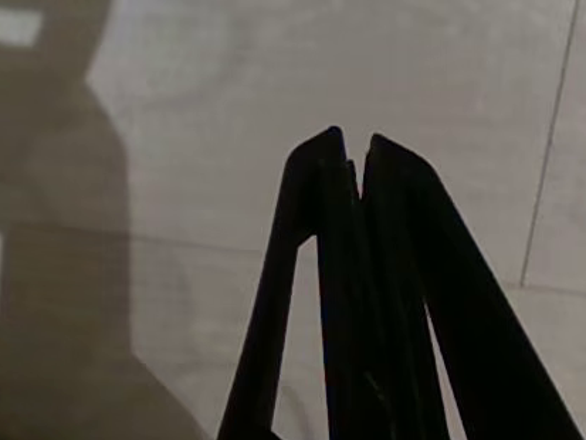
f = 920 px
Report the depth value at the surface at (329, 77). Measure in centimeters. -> Around 45.5 centimeters.
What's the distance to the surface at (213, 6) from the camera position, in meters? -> Around 0.450 meters.
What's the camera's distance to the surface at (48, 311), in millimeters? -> Around 515 millimeters.
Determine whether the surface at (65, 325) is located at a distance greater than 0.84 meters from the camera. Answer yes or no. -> No.
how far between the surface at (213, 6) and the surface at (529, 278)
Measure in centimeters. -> Around 21.5 centimeters.
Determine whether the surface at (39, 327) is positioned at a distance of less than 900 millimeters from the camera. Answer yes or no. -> Yes.
